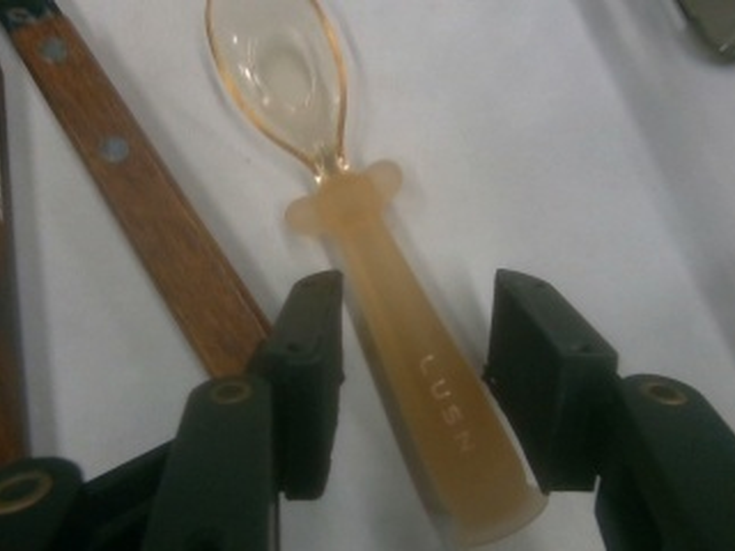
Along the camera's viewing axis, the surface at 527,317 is 3 in out.
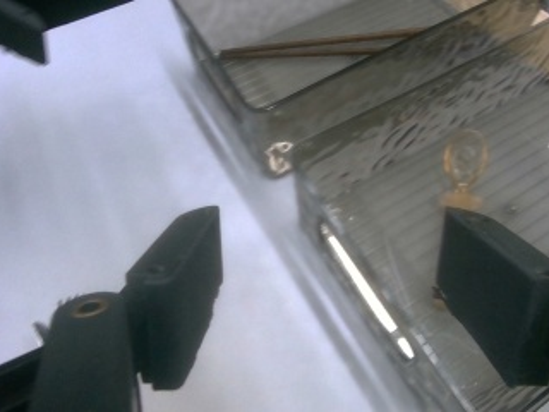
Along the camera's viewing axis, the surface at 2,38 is 8 in out.
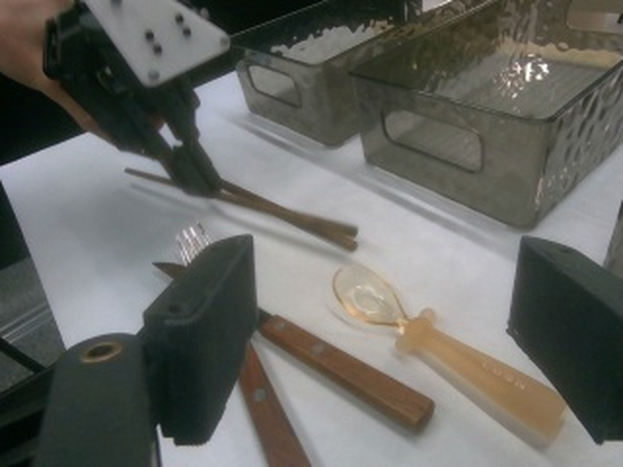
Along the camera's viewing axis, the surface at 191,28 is 9 in out.
